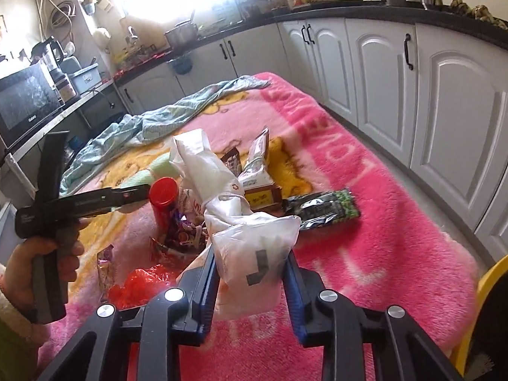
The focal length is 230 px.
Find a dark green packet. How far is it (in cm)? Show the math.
Location: (323, 207)
Endpoints: (291, 215), (355, 202)
Size in the image = √((355 - 291)² + (215 - 202)²) = 65 px
Real size ≈ 6.7 cm
Depth = focal length · real size / size in the image = 230 · 6.7 / 65 = 23.7 cm
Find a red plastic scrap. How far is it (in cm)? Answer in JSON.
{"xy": [140, 282], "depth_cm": 15.5}
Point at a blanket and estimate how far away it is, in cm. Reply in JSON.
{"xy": [365, 248], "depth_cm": 18.0}
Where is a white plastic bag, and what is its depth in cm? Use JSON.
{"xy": [248, 248], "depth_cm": 11.1}
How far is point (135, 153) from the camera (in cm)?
51.5
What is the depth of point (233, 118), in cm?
46.9
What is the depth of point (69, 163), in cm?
81.9
